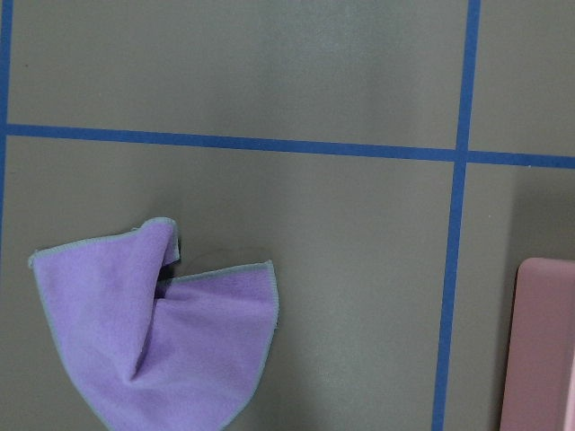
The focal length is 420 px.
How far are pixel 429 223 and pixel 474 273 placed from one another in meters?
0.056

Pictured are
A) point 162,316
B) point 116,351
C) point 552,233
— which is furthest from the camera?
point 552,233

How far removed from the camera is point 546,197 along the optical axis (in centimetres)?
33.9

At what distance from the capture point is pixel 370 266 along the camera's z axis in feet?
1.142

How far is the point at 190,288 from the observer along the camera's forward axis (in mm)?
342

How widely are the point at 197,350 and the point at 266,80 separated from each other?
22.6 centimetres

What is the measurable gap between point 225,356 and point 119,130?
0.208m

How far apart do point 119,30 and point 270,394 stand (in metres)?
0.335

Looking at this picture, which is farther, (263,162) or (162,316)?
(263,162)

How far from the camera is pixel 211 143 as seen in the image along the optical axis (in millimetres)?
350

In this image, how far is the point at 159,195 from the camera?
1.161ft

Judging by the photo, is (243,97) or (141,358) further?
(243,97)

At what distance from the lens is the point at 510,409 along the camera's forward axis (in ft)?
1.083

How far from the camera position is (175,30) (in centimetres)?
34.8

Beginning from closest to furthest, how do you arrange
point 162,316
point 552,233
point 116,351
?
point 116,351
point 162,316
point 552,233

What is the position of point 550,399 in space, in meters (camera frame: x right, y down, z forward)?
(0.174, 0.123, 0.275)

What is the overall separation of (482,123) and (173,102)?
0.256 metres

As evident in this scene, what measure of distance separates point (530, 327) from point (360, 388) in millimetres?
142

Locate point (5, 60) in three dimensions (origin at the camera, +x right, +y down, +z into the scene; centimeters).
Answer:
(-24.3, -13.2, 35.5)

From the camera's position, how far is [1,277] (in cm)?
36.4

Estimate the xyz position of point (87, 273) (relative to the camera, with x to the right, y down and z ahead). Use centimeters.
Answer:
(-16.7, 4.9, 34.4)

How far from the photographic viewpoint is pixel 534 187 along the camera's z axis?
339 millimetres

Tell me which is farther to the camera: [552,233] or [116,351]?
[552,233]
